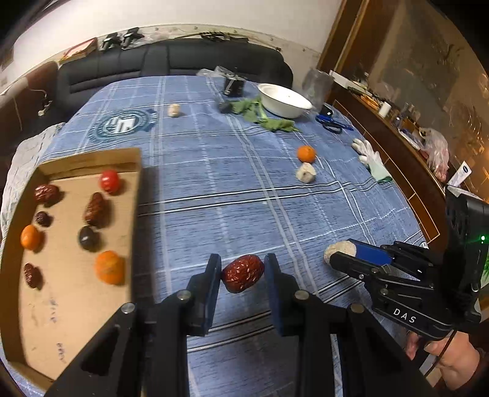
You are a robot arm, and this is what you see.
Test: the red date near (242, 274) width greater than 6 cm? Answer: No
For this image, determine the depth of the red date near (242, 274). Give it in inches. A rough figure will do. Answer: 4 in from the camera.
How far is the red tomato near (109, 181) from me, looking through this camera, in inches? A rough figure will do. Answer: It's about 7 in away.
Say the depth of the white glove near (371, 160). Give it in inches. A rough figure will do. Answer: Roughly 15 in.
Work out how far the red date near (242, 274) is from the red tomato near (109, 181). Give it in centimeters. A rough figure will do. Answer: 19 cm or so.
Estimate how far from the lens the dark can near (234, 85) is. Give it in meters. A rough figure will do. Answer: The dark can near (234, 85) sits about 0.41 m away.
